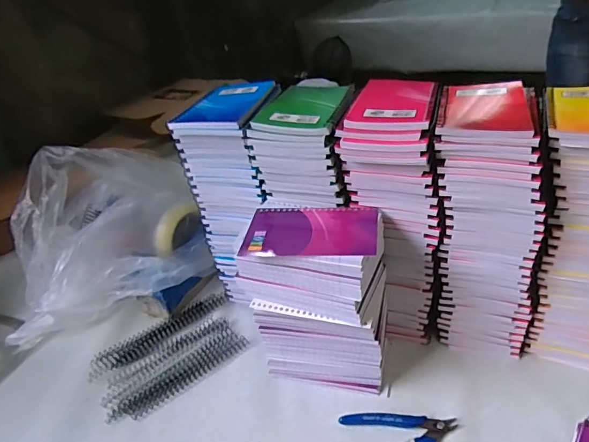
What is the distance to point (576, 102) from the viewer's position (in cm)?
40.6

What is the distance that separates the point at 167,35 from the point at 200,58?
0.709 feet

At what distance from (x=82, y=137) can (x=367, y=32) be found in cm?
157.8

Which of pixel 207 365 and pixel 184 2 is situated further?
pixel 184 2

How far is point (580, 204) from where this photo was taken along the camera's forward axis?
0.39m

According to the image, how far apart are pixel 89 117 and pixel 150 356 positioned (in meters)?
0.92

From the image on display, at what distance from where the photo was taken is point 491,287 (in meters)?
0.45

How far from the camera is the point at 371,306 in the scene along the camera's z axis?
42.6 centimetres

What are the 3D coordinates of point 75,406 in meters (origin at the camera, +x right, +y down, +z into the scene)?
(-0.257, 0.219, 0.522)

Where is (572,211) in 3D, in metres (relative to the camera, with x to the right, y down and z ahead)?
(0.263, -0.009, 0.392)

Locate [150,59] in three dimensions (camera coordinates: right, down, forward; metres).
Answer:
(-0.456, -0.516, 1.398)

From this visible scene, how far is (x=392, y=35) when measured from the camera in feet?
7.25

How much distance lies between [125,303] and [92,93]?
2.749 feet

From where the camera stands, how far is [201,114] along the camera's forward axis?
0.48 meters

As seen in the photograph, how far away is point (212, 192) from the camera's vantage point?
526 millimetres

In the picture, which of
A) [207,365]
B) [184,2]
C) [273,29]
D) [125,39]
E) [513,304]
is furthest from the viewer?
[273,29]

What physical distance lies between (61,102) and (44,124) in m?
0.07

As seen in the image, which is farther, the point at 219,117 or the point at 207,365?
the point at 207,365

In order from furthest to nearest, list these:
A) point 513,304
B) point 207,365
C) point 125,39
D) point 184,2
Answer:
point 184,2 > point 125,39 > point 207,365 > point 513,304

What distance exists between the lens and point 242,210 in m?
0.56

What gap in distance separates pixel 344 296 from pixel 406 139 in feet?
0.51

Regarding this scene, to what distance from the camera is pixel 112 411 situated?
508 mm

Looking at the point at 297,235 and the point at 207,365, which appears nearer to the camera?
the point at 297,235
